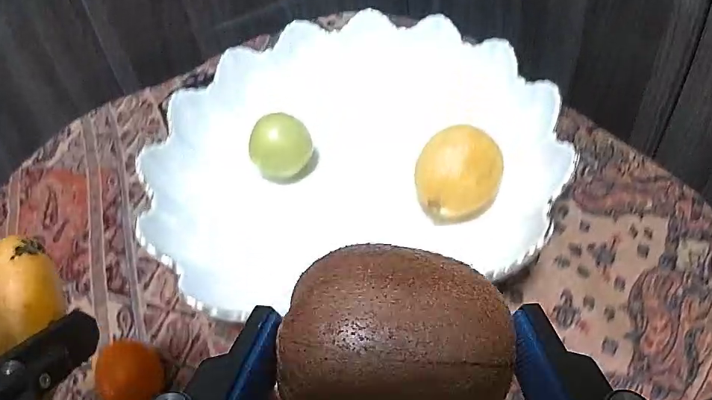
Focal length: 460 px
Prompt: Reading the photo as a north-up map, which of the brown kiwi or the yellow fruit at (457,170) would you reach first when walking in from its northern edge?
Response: the yellow fruit

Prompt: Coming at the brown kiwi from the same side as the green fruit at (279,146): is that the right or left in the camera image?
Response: left

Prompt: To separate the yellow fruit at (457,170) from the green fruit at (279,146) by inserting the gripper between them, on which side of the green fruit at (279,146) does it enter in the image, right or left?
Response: right

